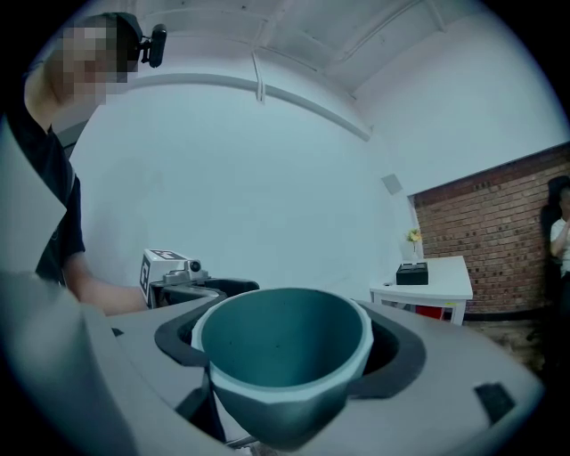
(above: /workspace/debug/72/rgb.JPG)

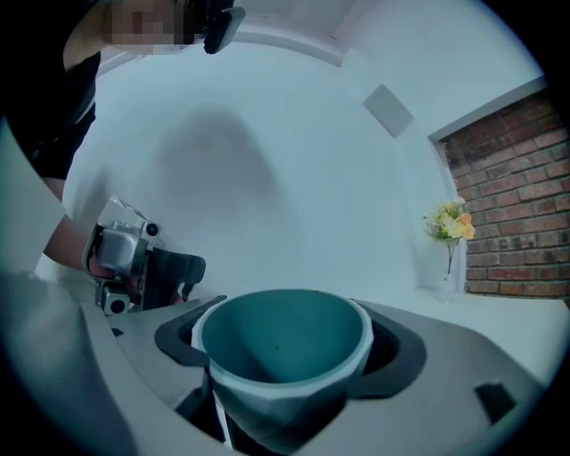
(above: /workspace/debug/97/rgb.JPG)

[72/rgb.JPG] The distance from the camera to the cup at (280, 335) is 9 cm.
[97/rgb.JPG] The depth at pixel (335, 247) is 30 cm.
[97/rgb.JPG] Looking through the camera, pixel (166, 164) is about 22 cm away.
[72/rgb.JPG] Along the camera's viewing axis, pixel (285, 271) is 52 cm out.
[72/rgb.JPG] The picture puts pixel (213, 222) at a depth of 44 cm.
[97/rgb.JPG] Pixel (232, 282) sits 23 cm from the camera.
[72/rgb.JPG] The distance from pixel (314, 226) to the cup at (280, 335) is 57 cm.
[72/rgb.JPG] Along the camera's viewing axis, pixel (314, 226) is 63 cm out.
